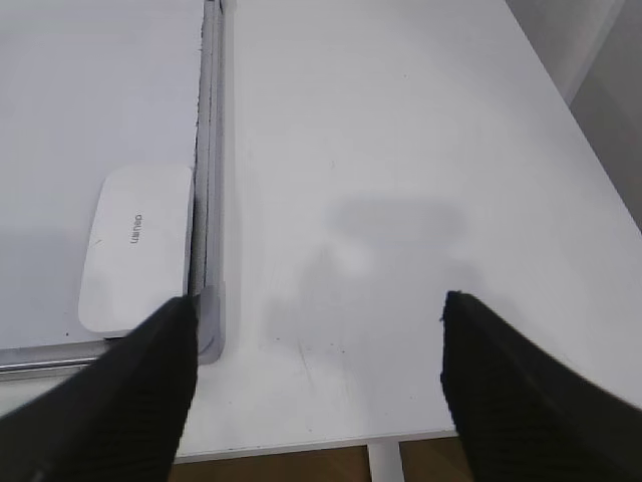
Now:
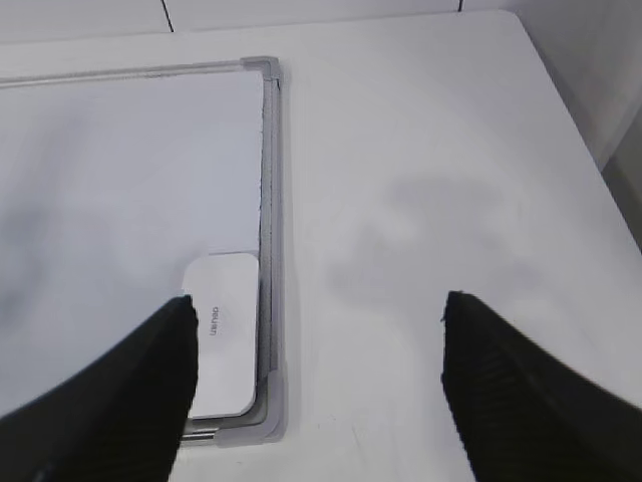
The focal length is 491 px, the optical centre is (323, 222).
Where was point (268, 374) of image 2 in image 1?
[201, 291]
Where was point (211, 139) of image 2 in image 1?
[142, 57]
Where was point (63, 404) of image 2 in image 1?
on the gripper
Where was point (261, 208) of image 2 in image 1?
[198, 125]
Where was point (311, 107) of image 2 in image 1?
[257, 29]
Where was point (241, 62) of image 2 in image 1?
out of view
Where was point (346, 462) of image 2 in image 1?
[292, 383]
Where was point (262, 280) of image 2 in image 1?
[197, 196]
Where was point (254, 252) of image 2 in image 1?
[188, 165]
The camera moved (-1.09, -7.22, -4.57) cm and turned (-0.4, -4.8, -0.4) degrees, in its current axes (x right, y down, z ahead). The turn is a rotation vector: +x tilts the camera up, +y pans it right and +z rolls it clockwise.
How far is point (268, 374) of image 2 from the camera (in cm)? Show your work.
Same point in image 1: (201, 291)
Lens distortion: small
With the camera's turn undone = (201, 291) rotated by (0.4, 4.8, 0.4) degrees = (244, 286)
Shift in y = 286 − 374 = -88 px
Pixels from centre = 286 − 222 = 64 px
Depth = (focal length × move down − pixels from centre × move ahead) / shift = (491 × (-7.22) − 64 × (-4.57)) / (-88) = (-3545.02 − (-292.48)) / (-88) = -3252.54 / (-88) = 37.0 cm
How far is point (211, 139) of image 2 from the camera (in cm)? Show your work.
Same point in image 1: (142, 57)
Lens distortion: small
With the camera's turn undone = (142, 57) rotated by (0.4, 4.8, 0.4) degrees = (188, 57)
Shift in y = 57 − 139 = -82 px
Pixels from centre = 57 − 222 = -165 px
Depth = (focal length × move down − pixels from centre × move ahead) / shift = (491 × (-7.22) − (-165) × (-4.57)) / (-82) = (-3545.02 − 754.05) / (-82) = -4299.07 / (-82) = 52.4 cm
